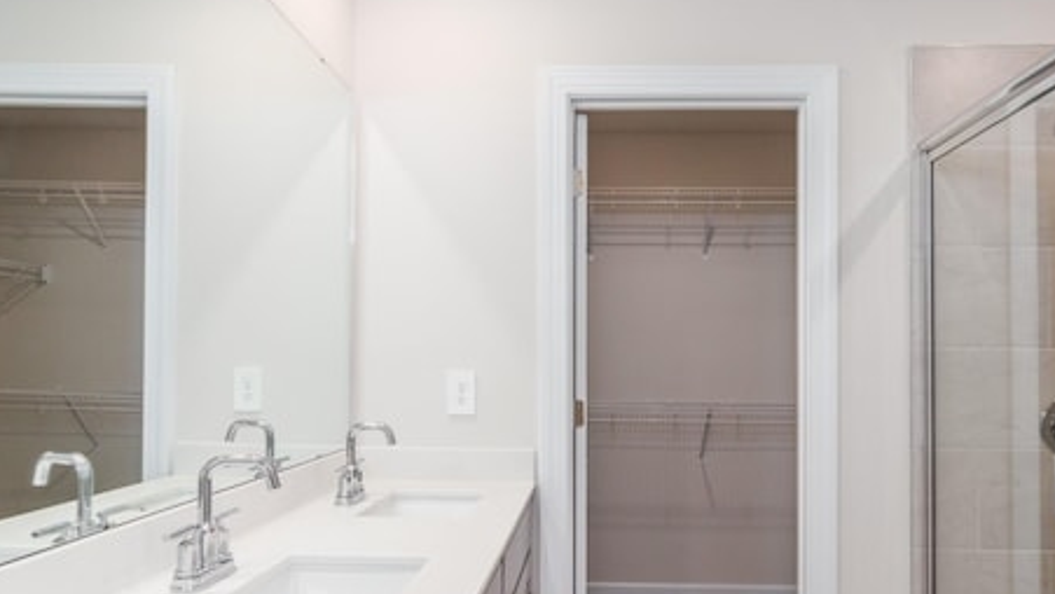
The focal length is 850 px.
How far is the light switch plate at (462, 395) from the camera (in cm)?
255.1
